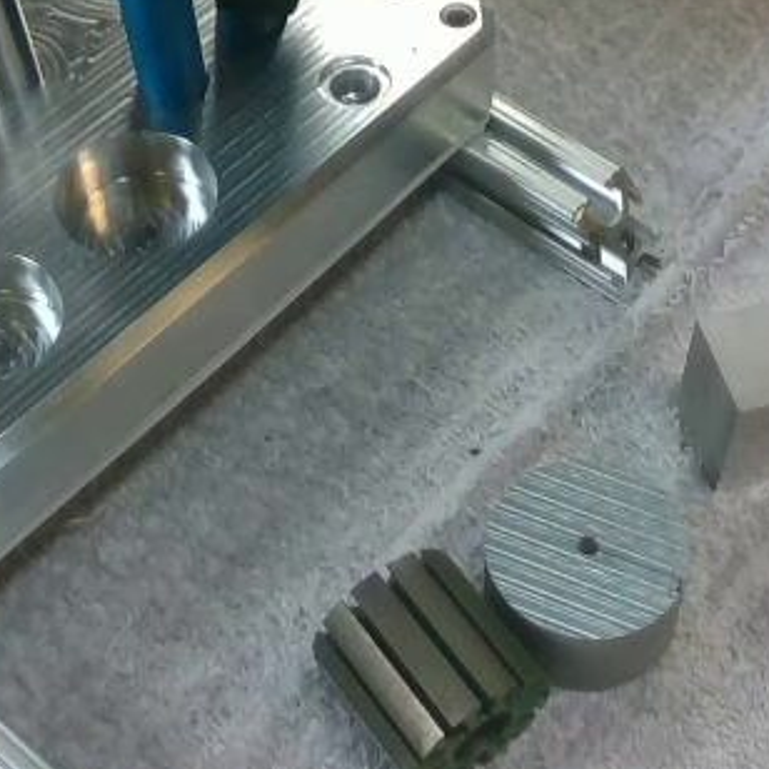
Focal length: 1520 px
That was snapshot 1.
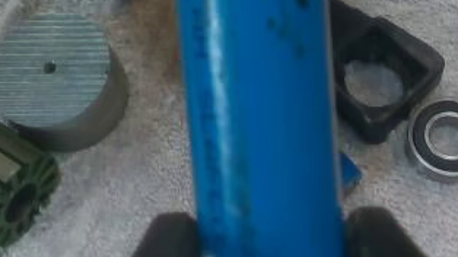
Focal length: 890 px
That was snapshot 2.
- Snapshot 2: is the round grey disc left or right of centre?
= left
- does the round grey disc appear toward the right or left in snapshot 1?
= right
